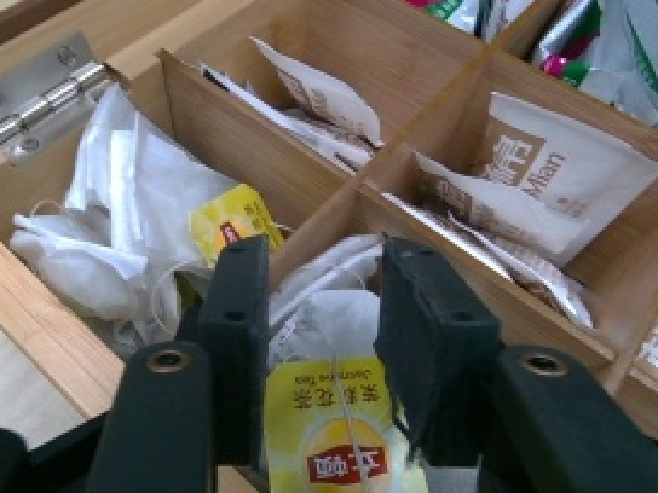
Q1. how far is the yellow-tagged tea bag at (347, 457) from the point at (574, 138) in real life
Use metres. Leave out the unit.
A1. 0.112

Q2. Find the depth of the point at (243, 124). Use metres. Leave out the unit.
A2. 0.145

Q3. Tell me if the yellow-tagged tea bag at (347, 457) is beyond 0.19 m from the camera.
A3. no

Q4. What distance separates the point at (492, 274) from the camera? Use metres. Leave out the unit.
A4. 0.123

